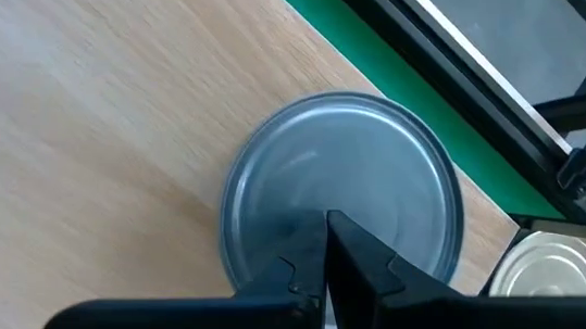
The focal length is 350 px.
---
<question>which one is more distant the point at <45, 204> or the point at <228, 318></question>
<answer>The farther one is the point at <45, 204>.</answer>
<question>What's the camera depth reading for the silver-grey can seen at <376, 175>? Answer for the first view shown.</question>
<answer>14.3 cm.</answer>
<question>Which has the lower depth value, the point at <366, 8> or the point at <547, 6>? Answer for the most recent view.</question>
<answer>The point at <366, 8> is closer.</answer>
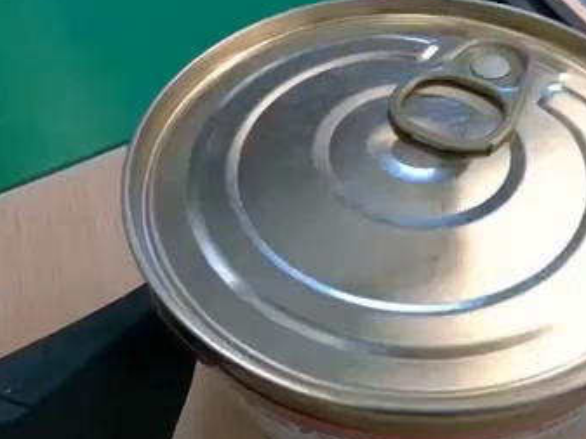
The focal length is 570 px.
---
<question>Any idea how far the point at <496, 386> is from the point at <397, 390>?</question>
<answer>Approximately 1.2 cm.</answer>
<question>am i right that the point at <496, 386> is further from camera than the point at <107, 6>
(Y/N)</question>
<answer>N.</answer>
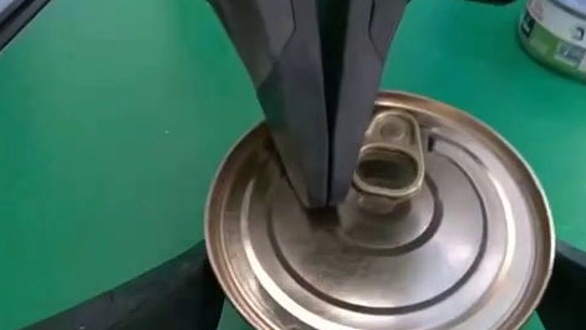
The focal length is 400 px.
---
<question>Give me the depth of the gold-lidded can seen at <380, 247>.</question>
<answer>The gold-lidded can seen at <380, 247> sits about 9.1 cm away.</answer>
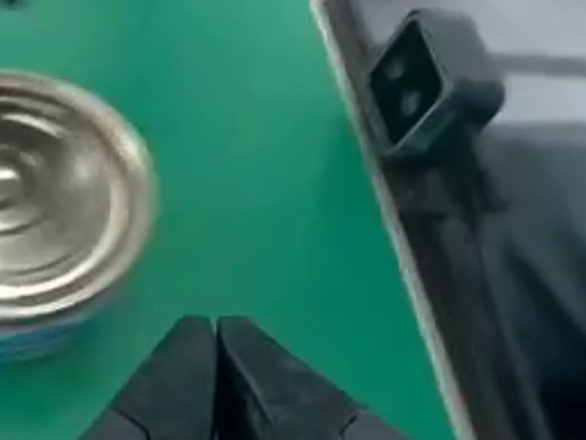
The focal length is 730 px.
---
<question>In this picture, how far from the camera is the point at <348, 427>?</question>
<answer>It's about 7.2 cm away.</answer>
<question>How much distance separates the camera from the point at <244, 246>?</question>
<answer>Looks like 26.5 cm.</answer>
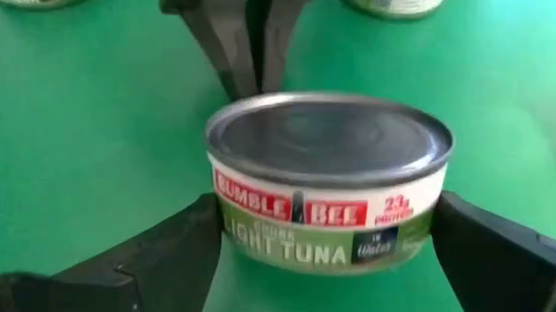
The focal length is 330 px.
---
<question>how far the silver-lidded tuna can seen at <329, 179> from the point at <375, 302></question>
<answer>It's about 8.4 cm.</answer>
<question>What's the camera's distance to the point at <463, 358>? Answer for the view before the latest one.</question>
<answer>Somewhere near 27.2 cm.</answer>
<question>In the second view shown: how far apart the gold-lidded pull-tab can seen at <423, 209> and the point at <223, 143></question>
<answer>They're about 3.4 cm apart.</answer>
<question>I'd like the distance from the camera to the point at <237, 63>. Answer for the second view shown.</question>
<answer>It's about 10.1 cm away.</answer>
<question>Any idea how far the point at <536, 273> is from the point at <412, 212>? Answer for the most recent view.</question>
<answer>Just about 3.3 cm.</answer>
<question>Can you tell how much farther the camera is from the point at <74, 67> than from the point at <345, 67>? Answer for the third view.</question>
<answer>Roughly 12.5 cm.</answer>
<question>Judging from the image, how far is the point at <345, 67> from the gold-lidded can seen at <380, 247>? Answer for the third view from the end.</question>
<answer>Straight line: 4.2 cm.</answer>
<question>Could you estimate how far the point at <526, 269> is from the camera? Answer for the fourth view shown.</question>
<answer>Around 32.6 cm.</answer>
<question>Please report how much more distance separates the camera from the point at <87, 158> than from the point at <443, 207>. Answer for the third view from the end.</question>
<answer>7.9 cm.</answer>
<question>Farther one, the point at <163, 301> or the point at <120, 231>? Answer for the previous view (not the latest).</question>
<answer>That would be the point at <163, 301>.</answer>
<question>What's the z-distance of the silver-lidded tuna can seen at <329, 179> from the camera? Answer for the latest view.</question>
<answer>It's 8.2 cm away.</answer>
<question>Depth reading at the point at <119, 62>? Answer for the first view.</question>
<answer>Somewhere near 13.5 cm.</answer>
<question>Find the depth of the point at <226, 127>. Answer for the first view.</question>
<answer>14.3 cm, roughly.</answer>
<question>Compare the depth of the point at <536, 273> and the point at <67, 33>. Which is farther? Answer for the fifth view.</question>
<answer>The point at <67, 33> lies farther out.</answer>
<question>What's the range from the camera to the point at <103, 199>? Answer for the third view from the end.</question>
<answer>15.9 cm from the camera.</answer>
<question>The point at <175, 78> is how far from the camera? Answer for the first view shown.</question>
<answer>The point at <175, 78> sits about 13.9 cm away.</answer>
